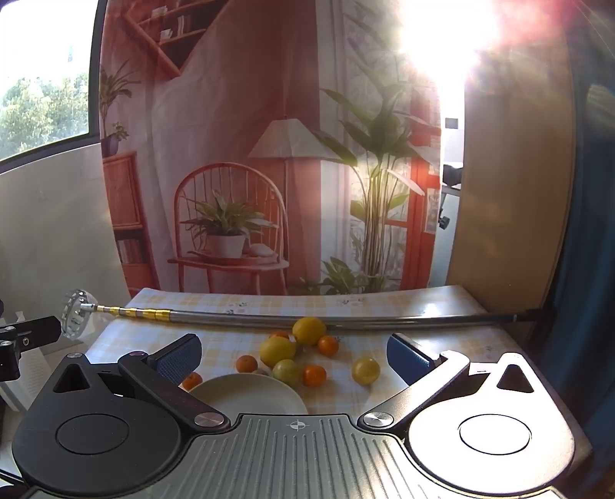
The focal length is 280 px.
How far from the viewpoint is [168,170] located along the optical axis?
0.912m

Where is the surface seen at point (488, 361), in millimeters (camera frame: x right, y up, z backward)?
(374, -180, -442)

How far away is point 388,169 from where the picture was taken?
32.35 inches

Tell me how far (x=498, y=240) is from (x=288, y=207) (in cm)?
64.1

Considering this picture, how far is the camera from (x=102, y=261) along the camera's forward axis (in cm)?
123.9

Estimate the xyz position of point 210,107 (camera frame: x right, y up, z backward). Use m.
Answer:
(-0.272, 0.525, -0.804)

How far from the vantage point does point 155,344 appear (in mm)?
544

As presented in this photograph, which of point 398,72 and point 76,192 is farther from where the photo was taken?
point 76,192

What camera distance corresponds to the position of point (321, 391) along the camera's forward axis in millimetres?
436

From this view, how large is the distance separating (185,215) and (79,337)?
0.562m

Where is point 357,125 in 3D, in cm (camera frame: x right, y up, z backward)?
(19.1, 43.1, -77.9)

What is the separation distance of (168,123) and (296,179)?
50.0 centimetres

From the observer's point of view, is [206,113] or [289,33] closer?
[289,33]

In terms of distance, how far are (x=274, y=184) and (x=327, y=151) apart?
0.198 metres

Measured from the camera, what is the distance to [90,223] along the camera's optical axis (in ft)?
3.771

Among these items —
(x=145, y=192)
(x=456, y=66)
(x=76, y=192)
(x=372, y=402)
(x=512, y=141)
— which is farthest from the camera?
(x=76, y=192)

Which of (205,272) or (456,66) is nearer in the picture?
(456,66)

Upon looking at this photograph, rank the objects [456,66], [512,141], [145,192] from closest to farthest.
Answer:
[512,141], [456,66], [145,192]

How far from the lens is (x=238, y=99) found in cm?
78.5

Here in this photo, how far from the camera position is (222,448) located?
48 mm

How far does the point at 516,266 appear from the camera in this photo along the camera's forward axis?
54.6cm

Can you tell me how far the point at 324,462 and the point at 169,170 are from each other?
1.048 meters

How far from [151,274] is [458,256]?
1131 mm
